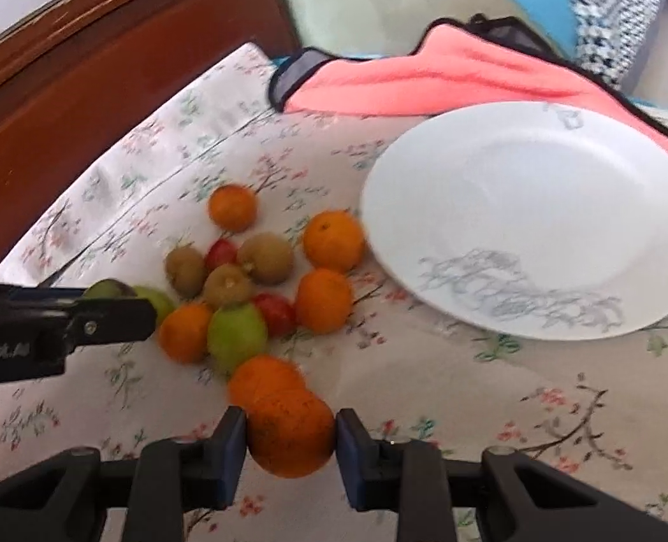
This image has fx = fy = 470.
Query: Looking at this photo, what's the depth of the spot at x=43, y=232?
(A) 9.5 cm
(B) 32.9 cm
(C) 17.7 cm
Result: B
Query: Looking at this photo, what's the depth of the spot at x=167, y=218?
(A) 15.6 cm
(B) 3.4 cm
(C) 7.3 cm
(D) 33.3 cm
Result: D
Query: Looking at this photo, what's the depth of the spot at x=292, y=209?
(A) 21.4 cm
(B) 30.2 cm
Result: B
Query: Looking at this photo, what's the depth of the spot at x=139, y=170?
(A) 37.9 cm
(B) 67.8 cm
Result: A
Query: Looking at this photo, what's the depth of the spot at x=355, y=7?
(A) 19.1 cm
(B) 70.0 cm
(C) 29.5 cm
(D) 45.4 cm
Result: D
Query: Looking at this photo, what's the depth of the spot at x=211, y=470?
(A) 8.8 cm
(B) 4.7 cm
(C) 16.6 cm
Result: A
